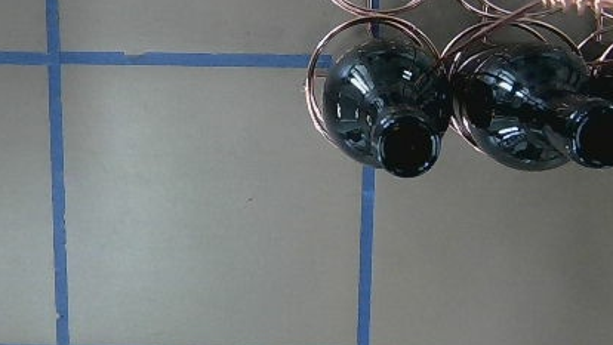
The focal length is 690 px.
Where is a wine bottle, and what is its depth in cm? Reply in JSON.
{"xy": [385, 92], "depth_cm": 35.0}
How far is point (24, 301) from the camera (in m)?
0.558
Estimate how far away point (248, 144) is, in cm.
54.0
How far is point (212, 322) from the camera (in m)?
0.560
